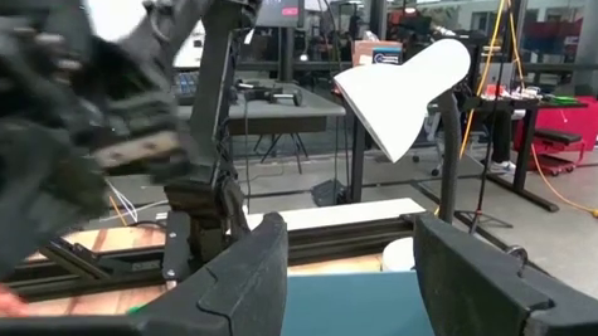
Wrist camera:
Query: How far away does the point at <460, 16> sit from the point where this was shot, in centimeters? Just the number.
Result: 373.7
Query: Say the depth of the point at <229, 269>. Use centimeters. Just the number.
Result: 7.2
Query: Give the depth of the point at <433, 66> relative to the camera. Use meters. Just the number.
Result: 0.474
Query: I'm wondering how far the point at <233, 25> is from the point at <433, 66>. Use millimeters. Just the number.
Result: 265
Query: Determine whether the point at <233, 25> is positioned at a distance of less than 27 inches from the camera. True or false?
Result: True
